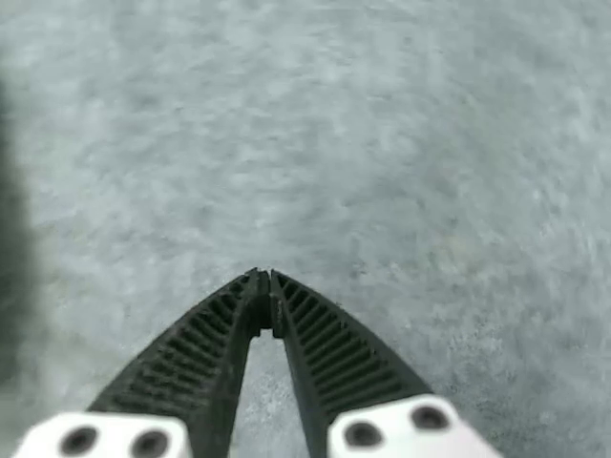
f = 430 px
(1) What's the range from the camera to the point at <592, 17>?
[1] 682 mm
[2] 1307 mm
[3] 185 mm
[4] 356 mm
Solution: 3
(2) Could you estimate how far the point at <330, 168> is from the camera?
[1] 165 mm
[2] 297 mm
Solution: 1
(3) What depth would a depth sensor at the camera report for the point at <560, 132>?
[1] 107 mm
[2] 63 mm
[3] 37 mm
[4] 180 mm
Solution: 4
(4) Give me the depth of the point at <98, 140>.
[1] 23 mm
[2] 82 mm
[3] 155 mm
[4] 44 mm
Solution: 3
